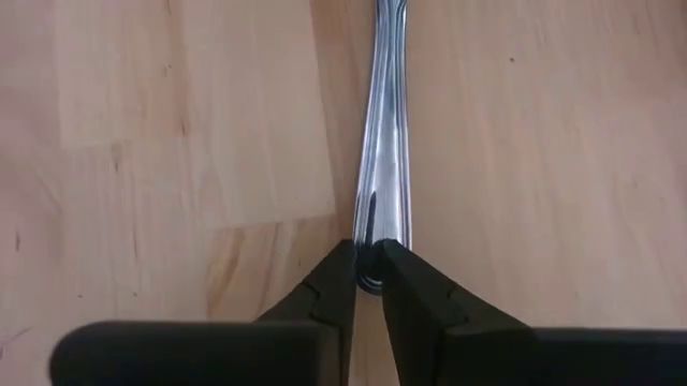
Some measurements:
please estimate depth for the point at column 127, row 166
(Unit: mm) Digits only.
Answer: 85
Find the distance between the point at column 655, row 129 and the camera. (Unit: mm) Digits only.
Answer: 90
What's the distance from my viewpoint to the point at column 481, row 65 in mm? Digits only.
Answer: 88
Report the depth value at the point at column 563, row 192. (Unit: mm) Digits only.
Answer: 88
Based on this photo, what's the distance between the point at column 655, row 129 and the point at column 541, row 36 in mm? Digits only.
Answer: 38
